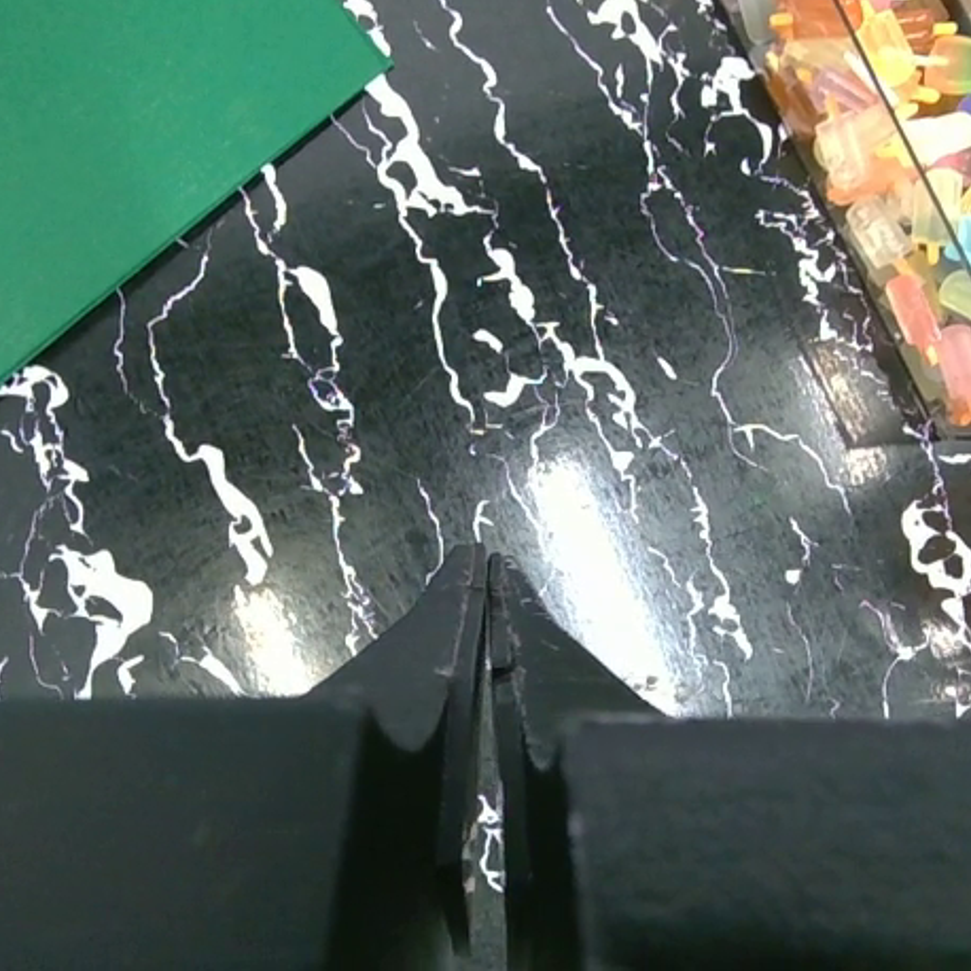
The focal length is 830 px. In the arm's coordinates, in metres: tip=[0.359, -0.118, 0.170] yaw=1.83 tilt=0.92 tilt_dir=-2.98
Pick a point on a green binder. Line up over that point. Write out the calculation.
Green binder: pixel (32, 117)
Where the gripper would land: (435, 543)
Offset right in the picture ≈ -0.142 m
Offset up in the picture ≈ 0.145 m
Picture right, in the arm's axes = (cos(yaw), sin(yaw)) = (cos(1.83), sin(1.83)) = (-0.256, 0.967)
Picture up, in the arm's axes = (-sin(yaw), cos(yaw)) = (-0.967, -0.256)
Move = offset right * picture right + offset up * picture up = -0.142 * (-0.256, 0.967) + 0.145 * (-0.967, -0.256) = (-0.104, -0.174) m
New position = tip + move = (0.359, -0.118) + (-0.104, -0.174) = (0.255, -0.292) m
Length of the move = sqrt((-0.104)^2 + (-0.174)^2) = 0.203 m
Already lined up (within 0.02 m)? 0.203 >= 0.02, so no
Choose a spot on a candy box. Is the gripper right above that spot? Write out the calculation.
Candy box: pixel (959, 113)
Where the gripper would land: (435, 543)
Offset right in the picture ≈ 0.192 m
Offset up in the picture ≈ 0.164 m
Picture right, in the arm's axes = (cos(yaw), sin(yaw)) = (cos(1.83), sin(1.83)) = (-0.256, 0.967)
Picture up, in the arm's axes = (-sin(yaw), cos(yaw)) = (-0.967, -0.256)
Move = offset right * picture right + offset up * picture up = 0.192 * (-0.256, 0.967) + 0.164 * (-0.967, -0.256) = (-0.208, 0.144) m
New position = tip + move = (0.359, -0.118) + (-0.208, 0.144) = (0.151, 0.026) m
Length of the move = sqrt((-0.208)^2 + 0.144^2) = 0.253 m
Lined up (within 0.02 m)? 0.253 >= 0.02, so no
